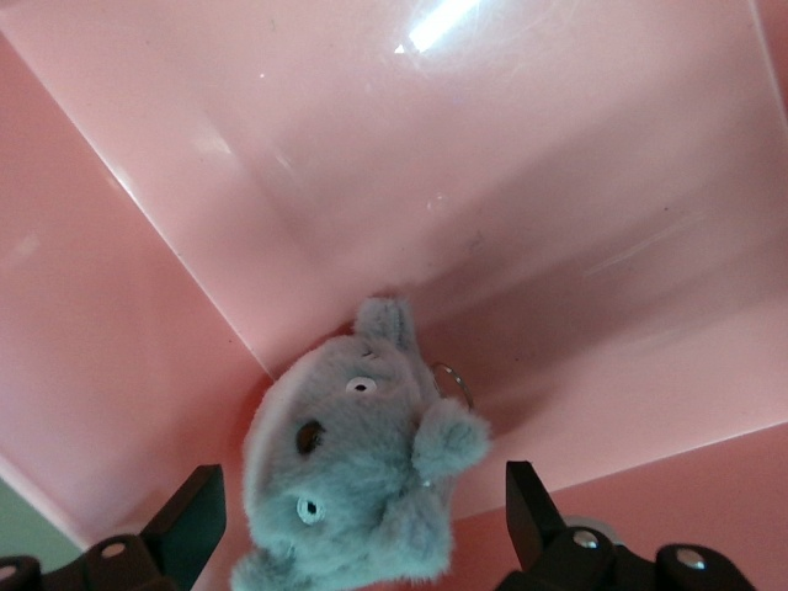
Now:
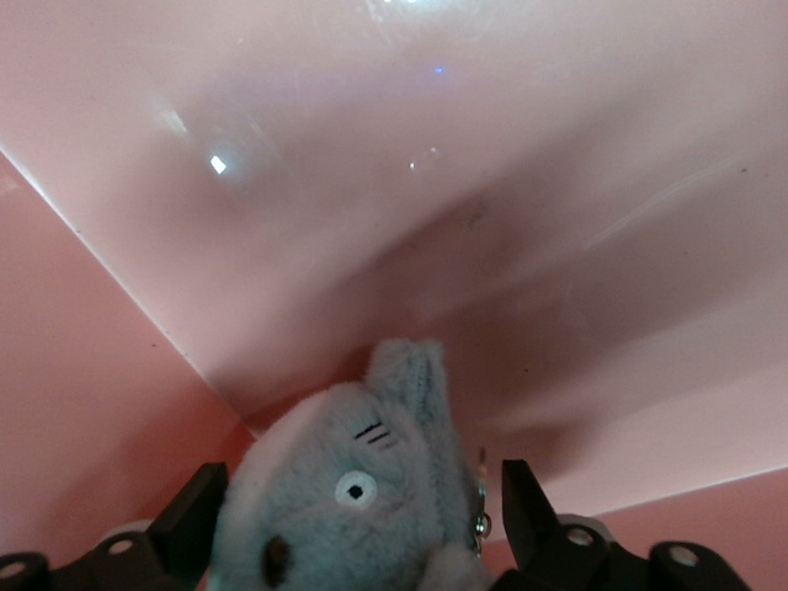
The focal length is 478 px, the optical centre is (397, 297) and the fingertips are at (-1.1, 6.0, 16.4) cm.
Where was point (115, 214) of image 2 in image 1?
[205, 238]
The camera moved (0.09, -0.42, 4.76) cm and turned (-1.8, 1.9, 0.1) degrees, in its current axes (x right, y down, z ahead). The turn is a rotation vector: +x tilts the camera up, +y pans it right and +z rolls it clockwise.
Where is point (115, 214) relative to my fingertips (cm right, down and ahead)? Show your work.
Same point in image 1: (205, 238)
Lens distortion: small
Without the rotation = (205, 238) rotated by (1.8, -1.9, -0.1) degrees = (185, 222)
Shift in x = 185 - 115 = 70 px
Pixels from centre = 185 - 397 = -212 px
Depth = (focal length * move right - pixels from centre * move ahead) / shift = (478 * 0.09 - (-212) * 4.76) / 70 = (43.02 - (-1009.12)) / 70 = 1052.14 / 70 = 15.0 cm
Right of the camera = (x - centre x) * depth / focal length = (115 - 397) * 15.0 / 478 = -8.8 cm
Down from the camera = (y - centre y) * depth / focal length = (214 - 297) * 15.0 / 478 = -2.6 cm
From the fingertips = (right, down, depth) - fingertips = (-8.8, -2.6, 15.0) - (-1.1, 6.0, 16.4) = (-7.7, -8.6, -1.4) cm
Between the fingers? no
